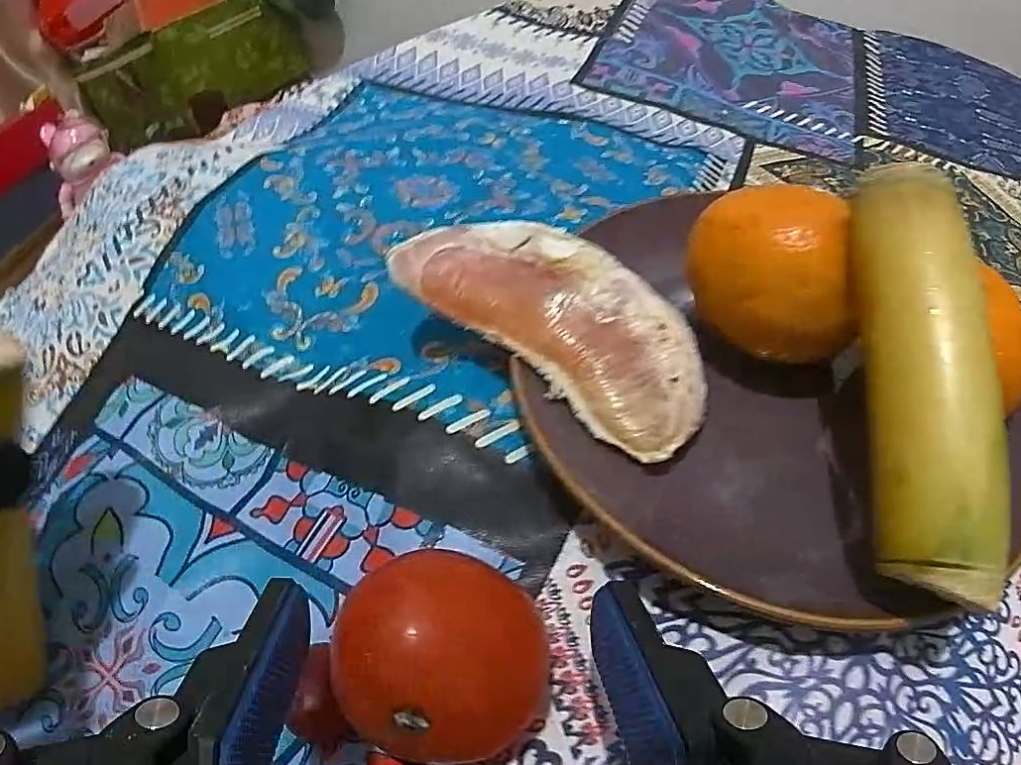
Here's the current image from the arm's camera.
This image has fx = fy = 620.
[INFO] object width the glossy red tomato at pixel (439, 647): 4.6 centimeters
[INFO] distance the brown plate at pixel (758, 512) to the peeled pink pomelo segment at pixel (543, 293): 9.1 centimeters
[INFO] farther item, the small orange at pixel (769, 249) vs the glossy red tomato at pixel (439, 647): the small orange
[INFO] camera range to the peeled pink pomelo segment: 18.2 centimeters
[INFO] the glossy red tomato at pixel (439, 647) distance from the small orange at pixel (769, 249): 14.3 centimeters
